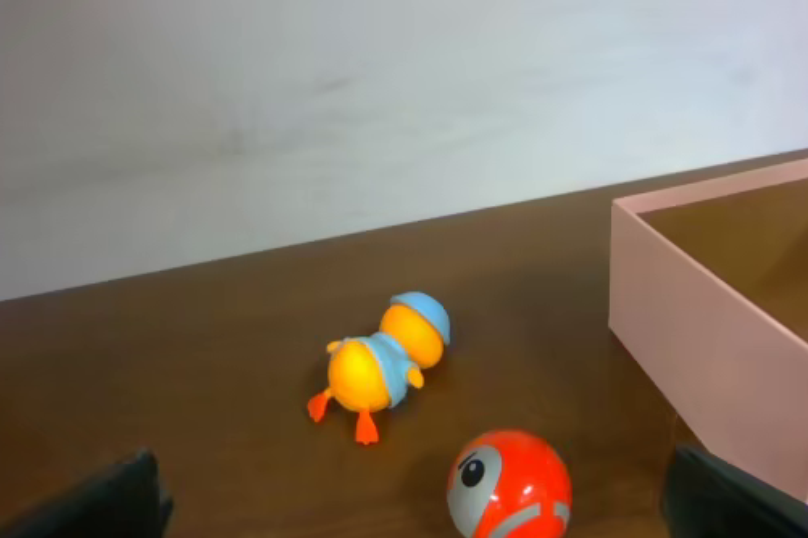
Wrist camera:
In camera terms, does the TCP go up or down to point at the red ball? Down.
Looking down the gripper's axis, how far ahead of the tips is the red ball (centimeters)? 9.4 cm.
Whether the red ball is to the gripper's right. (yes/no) Yes.
